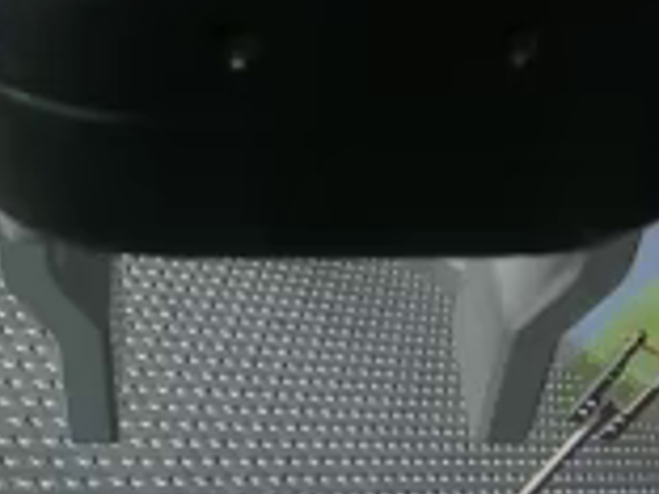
the spot at pixel [386, 420] depth value: 84.5 cm
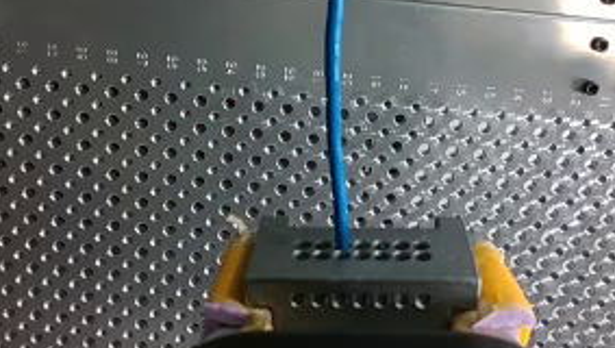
the spot at pixel [222, 129] depth value: 46.4 cm
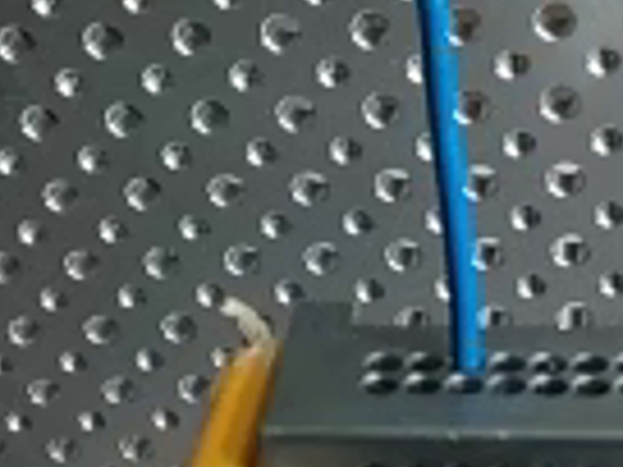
the rigid connector located at [506, 400] depth value: 11.8 cm
